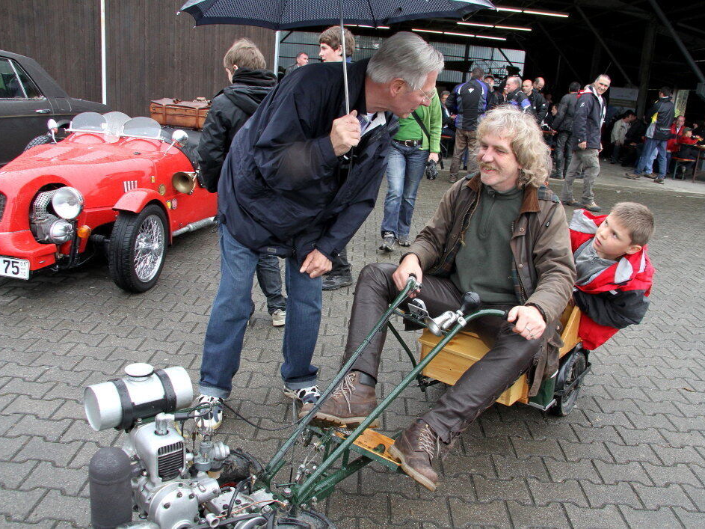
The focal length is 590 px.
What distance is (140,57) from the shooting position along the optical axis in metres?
11.6

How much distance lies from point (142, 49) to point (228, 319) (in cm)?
1032

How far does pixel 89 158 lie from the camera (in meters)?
4.73

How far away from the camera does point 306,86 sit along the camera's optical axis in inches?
98.1

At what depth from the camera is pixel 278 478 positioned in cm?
269

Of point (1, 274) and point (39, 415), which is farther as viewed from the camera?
point (1, 274)

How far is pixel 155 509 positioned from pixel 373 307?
53.7 inches

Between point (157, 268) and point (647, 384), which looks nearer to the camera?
point (647, 384)

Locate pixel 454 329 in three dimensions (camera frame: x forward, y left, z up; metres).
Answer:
(2.31, -0.40, -0.26)

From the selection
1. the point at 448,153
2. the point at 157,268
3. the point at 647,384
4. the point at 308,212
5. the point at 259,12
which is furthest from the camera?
the point at 448,153

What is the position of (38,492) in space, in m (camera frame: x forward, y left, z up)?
(2.46, 1.31, -0.95)

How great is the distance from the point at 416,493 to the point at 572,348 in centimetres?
121

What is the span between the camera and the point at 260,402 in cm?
328

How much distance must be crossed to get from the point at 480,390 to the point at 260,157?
1370mm

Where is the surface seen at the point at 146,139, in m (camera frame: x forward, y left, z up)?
(5.38, 1.88, 1.14)

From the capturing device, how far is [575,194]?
11065 mm

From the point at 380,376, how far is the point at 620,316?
57.2 inches

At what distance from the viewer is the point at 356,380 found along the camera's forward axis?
261cm

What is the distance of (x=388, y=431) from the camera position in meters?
3.15

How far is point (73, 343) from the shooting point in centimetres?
377

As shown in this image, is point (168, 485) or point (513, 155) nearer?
point (168, 485)

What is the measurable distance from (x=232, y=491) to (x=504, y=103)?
10671 mm

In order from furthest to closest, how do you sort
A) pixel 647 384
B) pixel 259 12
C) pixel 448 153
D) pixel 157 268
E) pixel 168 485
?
pixel 448 153, pixel 157 268, pixel 647 384, pixel 259 12, pixel 168 485
